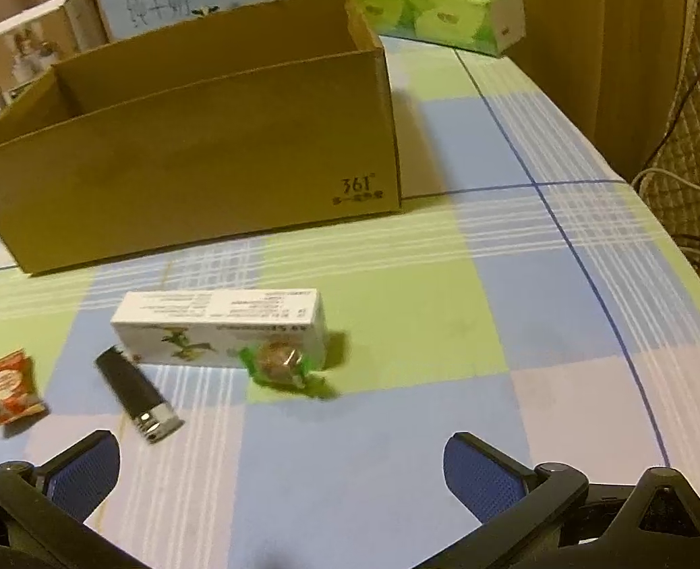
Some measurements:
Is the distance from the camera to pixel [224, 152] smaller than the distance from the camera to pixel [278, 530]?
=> No.
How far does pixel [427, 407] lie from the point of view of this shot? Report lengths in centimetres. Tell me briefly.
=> Pixel [427, 407] sits 25.6 cm from the camera.
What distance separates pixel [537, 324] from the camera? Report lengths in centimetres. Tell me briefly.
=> The range from the camera to pixel [537, 324] is 28.7 cm.
